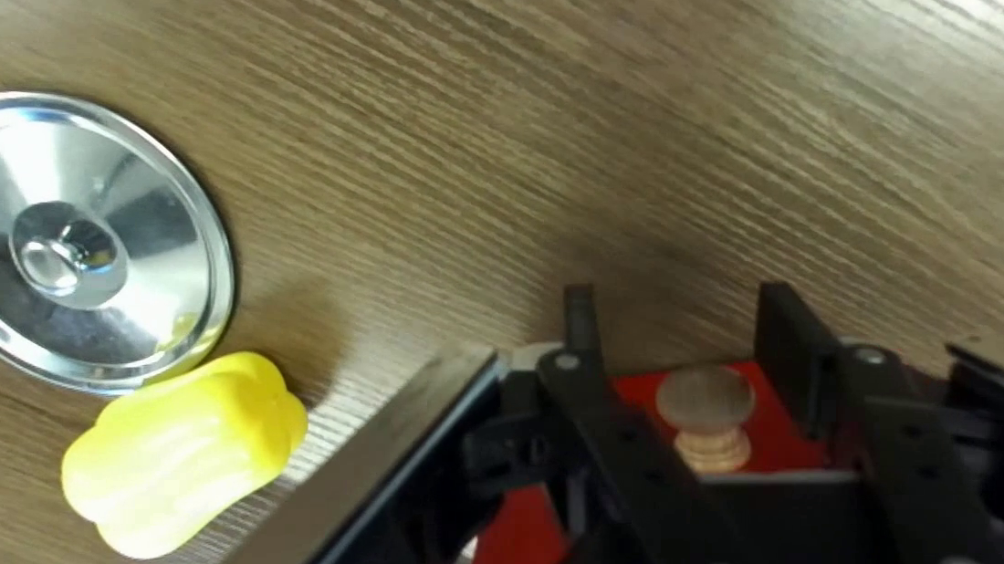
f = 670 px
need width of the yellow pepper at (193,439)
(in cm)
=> Maybe 4.4 centimeters.
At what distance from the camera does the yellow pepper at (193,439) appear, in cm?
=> Around 19.2 centimeters.
